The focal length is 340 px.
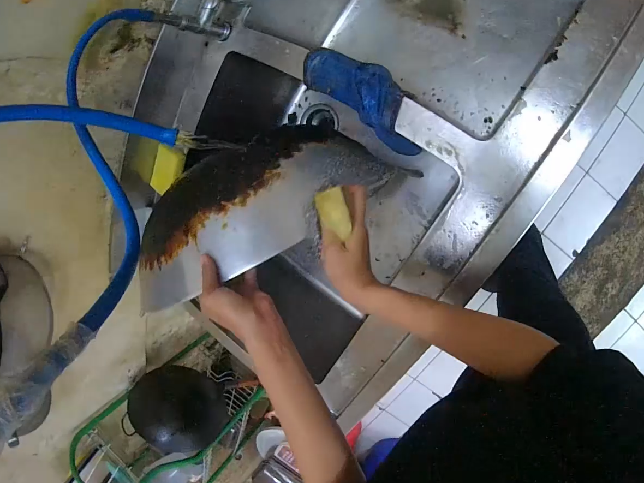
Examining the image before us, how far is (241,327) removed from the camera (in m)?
0.344

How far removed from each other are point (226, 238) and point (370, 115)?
0.863 ft

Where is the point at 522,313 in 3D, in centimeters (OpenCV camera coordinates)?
(34.8, 12.0, 50.2)

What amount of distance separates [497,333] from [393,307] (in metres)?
0.117

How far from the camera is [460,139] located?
0.413 m

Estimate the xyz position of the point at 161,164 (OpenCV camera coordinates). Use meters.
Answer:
(-0.356, -0.175, 0.667)

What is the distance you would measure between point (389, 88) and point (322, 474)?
511mm

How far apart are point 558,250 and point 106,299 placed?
1.328 metres

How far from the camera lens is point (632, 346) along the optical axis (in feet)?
2.955

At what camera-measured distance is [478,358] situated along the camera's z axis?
0.302 meters

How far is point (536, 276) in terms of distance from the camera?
50.3 cm

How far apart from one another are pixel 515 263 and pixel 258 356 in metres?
0.502

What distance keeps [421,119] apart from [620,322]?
4.191 feet

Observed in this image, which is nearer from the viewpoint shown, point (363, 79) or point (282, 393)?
point (282, 393)

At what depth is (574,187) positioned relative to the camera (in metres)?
0.950

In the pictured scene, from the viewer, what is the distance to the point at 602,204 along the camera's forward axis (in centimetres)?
91.8

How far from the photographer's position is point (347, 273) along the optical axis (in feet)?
1.236

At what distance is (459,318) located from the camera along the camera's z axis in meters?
0.326

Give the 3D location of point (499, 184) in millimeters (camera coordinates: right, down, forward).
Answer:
(235, -83, 404)
